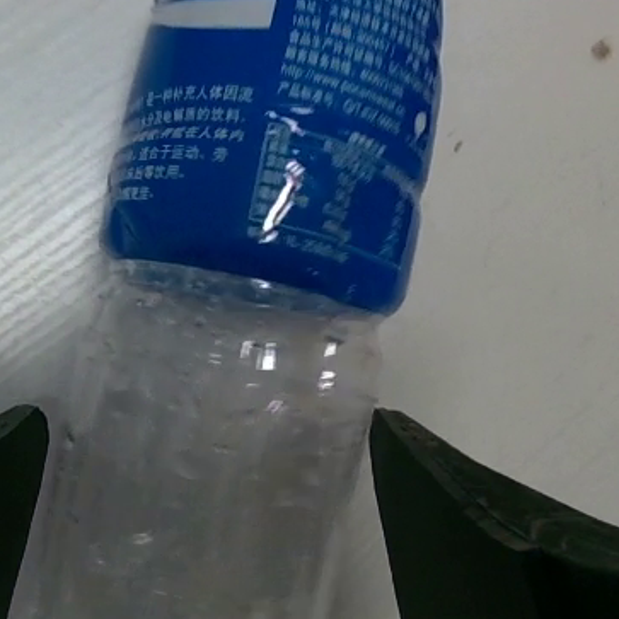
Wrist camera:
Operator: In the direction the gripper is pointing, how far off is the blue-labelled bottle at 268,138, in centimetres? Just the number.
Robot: 1.6
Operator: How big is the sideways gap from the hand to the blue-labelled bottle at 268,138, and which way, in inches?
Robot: 0.5 right
